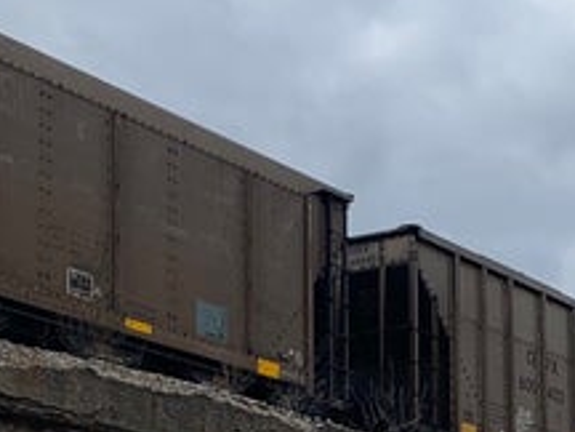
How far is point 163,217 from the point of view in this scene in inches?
585

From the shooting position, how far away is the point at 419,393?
56.2 feet

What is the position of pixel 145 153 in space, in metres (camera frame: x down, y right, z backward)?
(-0.52, -1.18, -14.77)

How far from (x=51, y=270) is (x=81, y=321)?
0.49 meters

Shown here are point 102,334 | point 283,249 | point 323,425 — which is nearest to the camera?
point 323,425

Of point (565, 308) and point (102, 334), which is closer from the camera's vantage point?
point (102, 334)

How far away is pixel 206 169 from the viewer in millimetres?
15552

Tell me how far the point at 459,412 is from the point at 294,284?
6.94ft

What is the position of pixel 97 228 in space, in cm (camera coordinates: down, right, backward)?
(9, -150, -1407)

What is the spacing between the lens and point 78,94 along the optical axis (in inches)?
558

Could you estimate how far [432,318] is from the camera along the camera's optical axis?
1738cm

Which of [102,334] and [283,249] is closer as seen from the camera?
[102,334]

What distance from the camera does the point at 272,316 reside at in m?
16.1

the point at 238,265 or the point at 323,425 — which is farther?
the point at 238,265

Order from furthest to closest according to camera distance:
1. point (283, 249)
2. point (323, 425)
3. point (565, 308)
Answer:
point (565, 308) > point (283, 249) > point (323, 425)

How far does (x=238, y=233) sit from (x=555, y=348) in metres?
4.91

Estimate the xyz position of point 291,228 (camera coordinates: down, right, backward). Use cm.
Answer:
(11, 4, -1671)

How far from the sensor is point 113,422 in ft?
24.9

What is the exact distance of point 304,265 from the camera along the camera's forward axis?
16774 mm

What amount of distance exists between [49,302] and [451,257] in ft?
17.9

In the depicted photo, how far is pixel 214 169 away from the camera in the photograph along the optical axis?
15.7 meters

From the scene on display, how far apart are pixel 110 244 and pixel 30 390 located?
693cm

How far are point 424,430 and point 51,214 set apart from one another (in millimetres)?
4717
